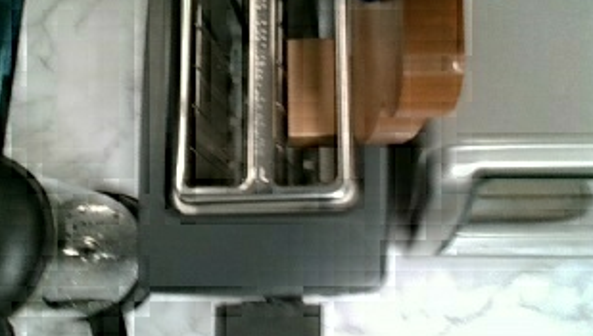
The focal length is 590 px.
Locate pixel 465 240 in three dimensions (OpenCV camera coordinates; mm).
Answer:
(103, 45, 367)

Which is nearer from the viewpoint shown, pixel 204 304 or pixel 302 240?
pixel 302 240

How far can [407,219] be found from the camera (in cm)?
35.8

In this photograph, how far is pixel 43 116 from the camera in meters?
0.527

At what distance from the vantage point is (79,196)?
374mm

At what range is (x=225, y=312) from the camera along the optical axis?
33.1 cm

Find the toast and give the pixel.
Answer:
(405, 52)

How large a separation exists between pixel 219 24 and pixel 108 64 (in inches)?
7.10

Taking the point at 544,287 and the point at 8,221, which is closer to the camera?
the point at 8,221

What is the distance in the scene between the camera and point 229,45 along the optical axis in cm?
43.0

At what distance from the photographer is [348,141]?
309 millimetres

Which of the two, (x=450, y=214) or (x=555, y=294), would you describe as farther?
(x=555, y=294)

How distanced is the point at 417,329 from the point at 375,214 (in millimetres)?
202

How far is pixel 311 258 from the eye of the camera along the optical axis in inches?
11.88

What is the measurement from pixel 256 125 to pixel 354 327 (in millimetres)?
226

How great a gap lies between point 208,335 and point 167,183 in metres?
0.209

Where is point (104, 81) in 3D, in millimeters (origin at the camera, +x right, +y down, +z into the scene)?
(-172, -77, 525)

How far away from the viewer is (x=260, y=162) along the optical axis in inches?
12.30
